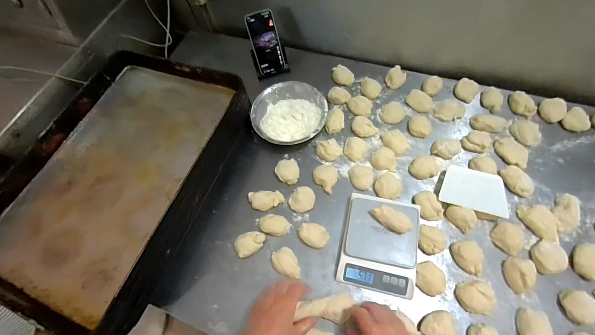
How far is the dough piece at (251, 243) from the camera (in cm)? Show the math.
Edge pixels: (233, 243), (263, 243)
Physical size across the view ≈ 6.6 cm
Size in pixels = 263 - 233 = 30 px
Focal length ≈ 280 px
Depth = focal length × physical size / size in pixels = 280 × 6.6 / 30 = 61.6 cm
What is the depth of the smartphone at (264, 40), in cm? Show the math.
Edge pixels: (255, 12), (274, 75)
Physical size across the view ≈ 18.7 cm
Size in pixels = √((274 - 255)² + (75 - 12)²) = 66 px
Depth = focal length × physical size / size in pixels = 280 × 18.7 / 66 = 79.3 cm
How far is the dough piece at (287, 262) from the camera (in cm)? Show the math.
Edge pixels: (285, 247), (285, 276)
Physical size across the view ≈ 6.1 cm
Size in pixels = 276 - 247 = 29 px
Depth = focal length × physical size / size in pixels = 280 × 6.1 / 29 = 58.9 cm
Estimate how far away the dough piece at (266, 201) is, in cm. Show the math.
Edge pixels: (249, 202), (284, 198)
Physical size across the view ≈ 8.2 cm
Size in pixels = √((284 - 249)² + (202 - 198)²) = 35 px
Depth = focal length × physical size / size in pixels = 280 × 8.2 / 35 = 65.6 cm
